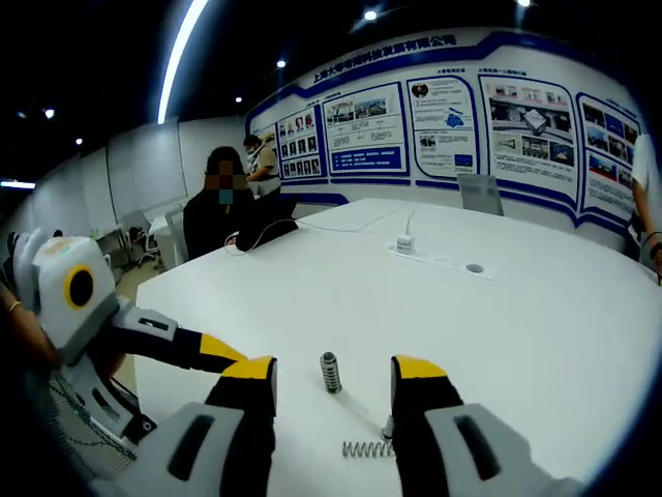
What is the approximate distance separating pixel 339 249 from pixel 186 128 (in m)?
4.719

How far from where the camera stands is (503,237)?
0.535 metres

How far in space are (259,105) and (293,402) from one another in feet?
15.508

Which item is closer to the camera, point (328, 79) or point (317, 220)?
point (317, 220)

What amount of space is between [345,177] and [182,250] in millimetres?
2245

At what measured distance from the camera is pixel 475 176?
3.777ft

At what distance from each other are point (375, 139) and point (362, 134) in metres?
0.204

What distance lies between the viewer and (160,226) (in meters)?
1.541

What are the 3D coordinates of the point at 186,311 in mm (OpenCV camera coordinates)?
(-294, 110, 350)

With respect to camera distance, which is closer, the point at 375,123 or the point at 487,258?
the point at 487,258

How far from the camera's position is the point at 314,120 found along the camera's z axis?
2.687 m

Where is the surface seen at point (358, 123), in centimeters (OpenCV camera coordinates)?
(28.6, -159.5, 227.6)

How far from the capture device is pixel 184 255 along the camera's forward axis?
1109 mm

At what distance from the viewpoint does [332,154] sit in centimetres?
276.0

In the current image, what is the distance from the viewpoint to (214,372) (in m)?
0.131

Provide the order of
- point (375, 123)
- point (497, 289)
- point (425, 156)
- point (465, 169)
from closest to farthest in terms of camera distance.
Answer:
point (497, 289), point (465, 169), point (425, 156), point (375, 123)

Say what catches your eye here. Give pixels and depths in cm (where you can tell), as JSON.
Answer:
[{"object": "seated person", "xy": [222, 207], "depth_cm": 89.1}, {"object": "loose spring", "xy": [367, 448]}, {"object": "sprung pin", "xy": [329, 371], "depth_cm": 18.0}]

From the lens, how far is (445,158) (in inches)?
70.43
